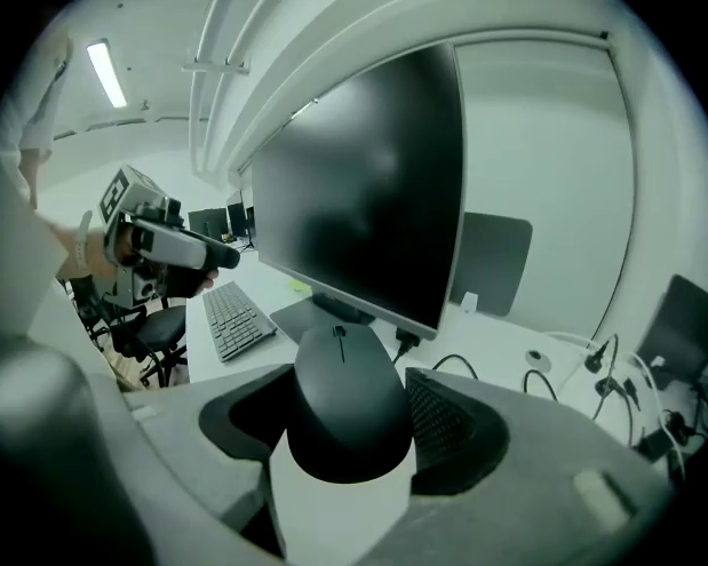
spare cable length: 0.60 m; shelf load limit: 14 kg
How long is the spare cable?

0.60 m

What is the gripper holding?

a black computer mouse

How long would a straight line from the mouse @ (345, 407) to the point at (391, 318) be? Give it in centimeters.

15.6 centimeters

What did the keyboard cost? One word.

Unknown

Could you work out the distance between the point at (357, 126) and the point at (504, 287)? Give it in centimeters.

44.0 centimeters

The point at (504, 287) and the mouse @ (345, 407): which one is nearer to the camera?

the mouse @ (345, 407)

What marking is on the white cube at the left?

a black-and-white square marker

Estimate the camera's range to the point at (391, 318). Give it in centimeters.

21.2 centimeters

